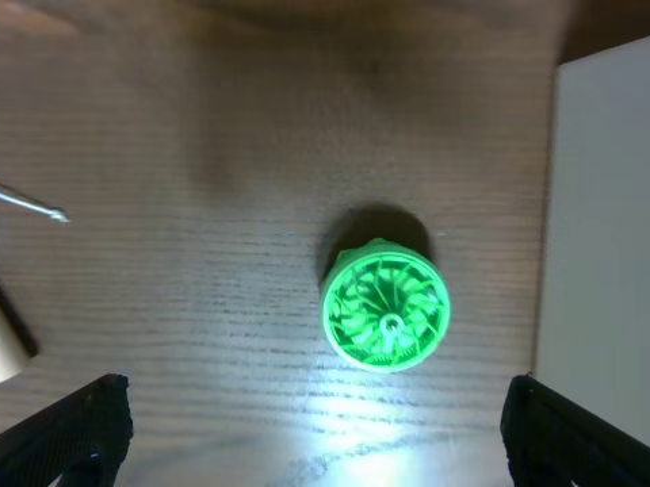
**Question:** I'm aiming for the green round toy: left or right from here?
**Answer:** Right.

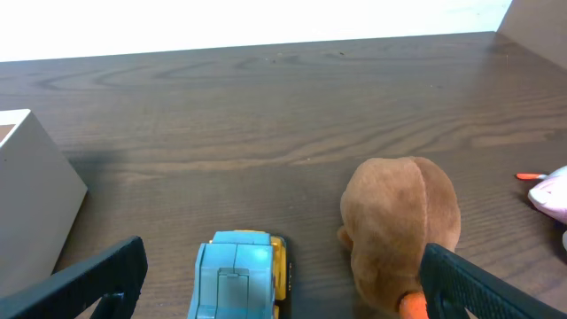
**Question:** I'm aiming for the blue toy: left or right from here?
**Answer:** Left.

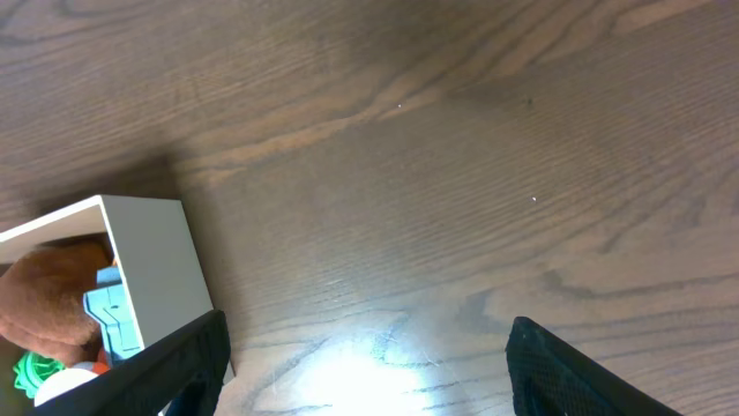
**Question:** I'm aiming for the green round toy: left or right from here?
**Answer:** Left.

